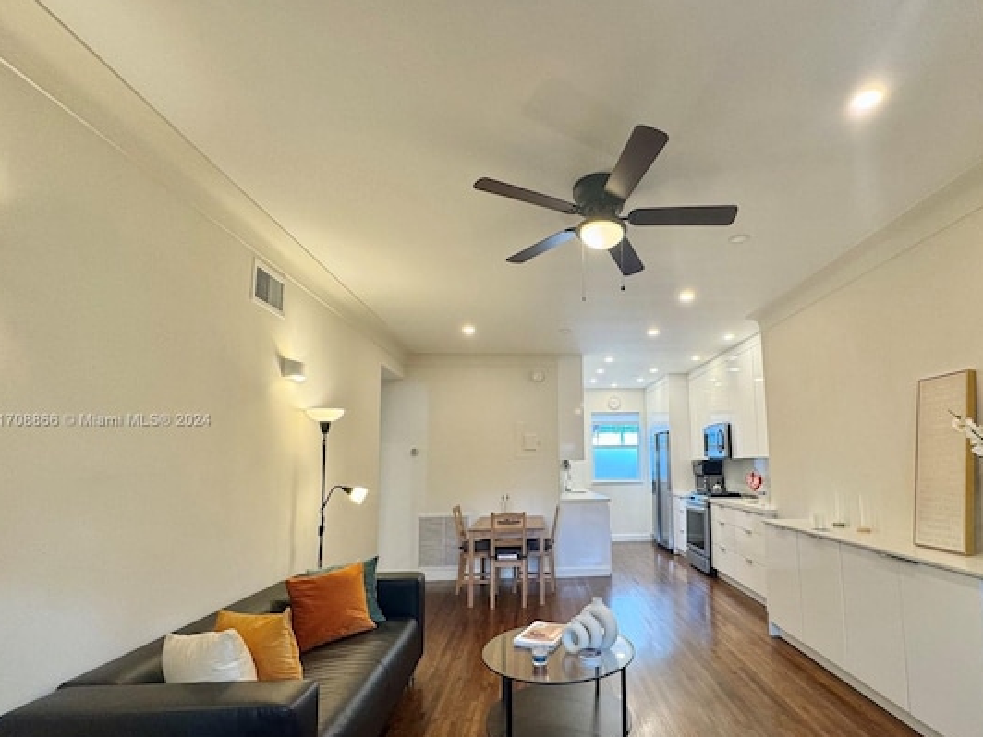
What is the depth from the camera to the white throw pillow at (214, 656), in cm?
180.4
